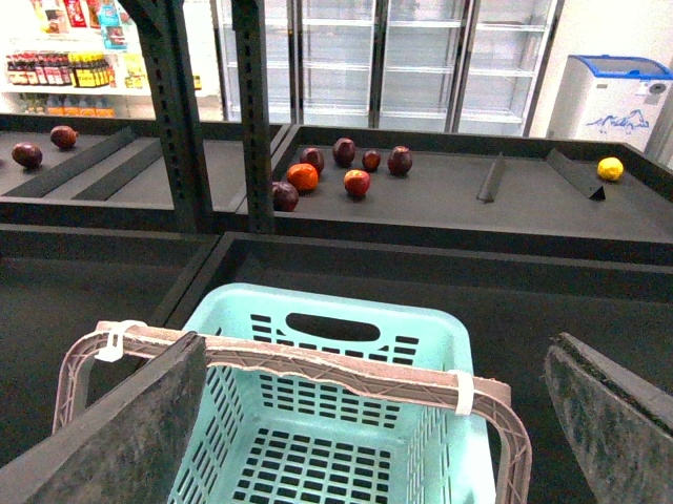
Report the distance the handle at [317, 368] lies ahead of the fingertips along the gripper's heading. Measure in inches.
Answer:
4.5
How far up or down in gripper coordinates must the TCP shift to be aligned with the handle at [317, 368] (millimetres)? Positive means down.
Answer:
+120
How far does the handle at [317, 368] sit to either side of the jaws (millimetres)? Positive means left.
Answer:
+21
